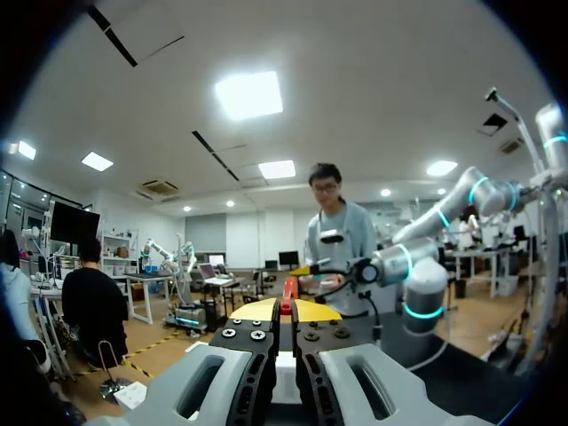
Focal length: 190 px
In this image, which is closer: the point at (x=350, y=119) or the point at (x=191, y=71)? The point at (x=191, y=71)
